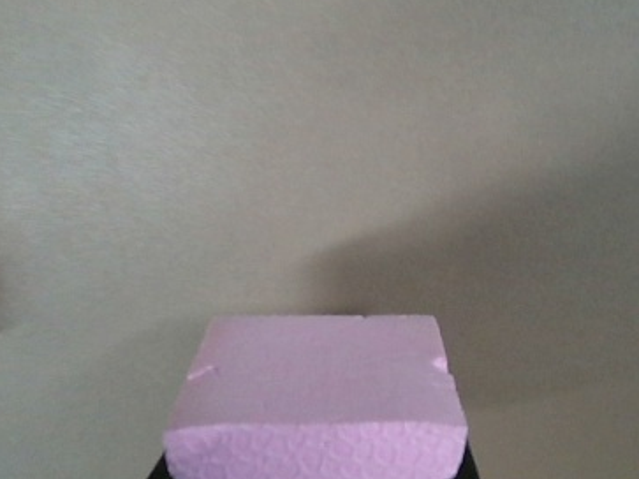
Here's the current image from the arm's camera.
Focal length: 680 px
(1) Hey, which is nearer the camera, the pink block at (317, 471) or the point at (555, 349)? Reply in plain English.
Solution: The pink block at (317, 471) is in front.
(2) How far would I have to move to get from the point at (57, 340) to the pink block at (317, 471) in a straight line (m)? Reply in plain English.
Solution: I get 0.149 meters.
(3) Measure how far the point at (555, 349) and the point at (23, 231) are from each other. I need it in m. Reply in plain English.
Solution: About 0.189 meters apart.
